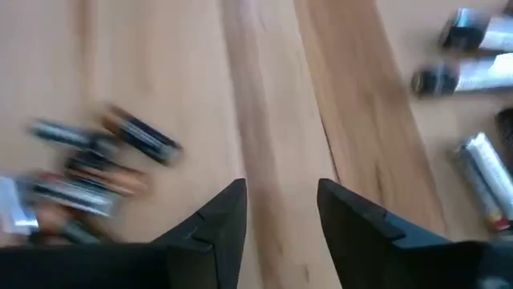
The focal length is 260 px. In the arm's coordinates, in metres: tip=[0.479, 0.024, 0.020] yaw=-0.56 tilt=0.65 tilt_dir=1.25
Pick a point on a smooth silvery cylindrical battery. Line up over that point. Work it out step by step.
Smooth silvery cylindrical battery: at (476, 30)
Going straight down, the gripper lands at: (289, 192)
Offset right in the picture ≈ 0.089 m
Offset up in the picture ≈ 0.072 m
Picture right, in the arm's axes = (cos(yaw), sin(yaw)) = (cos(-0.56), sin(-0.56)) = (0.847, -0.531)
Picture up, in the arm's axes = (-sin(yaw), cos(yaw)) = (0.531, 0.847)
Move = offset right × picture right + offset up × picture up = 0.089 × (0.847, -0.531) + 0.072 × (0.531, 0.847) = (0.114, 0.014) m
Goal = tip + move = (0.479, 0.024) + (0.114, 0.014) = (0.593, 0.038) m
Length of the move = √(0.114² + 0.014²) = 0.115 m
Lined up already (within 0.02 m)? 0.115 ≥ 0.02, so no
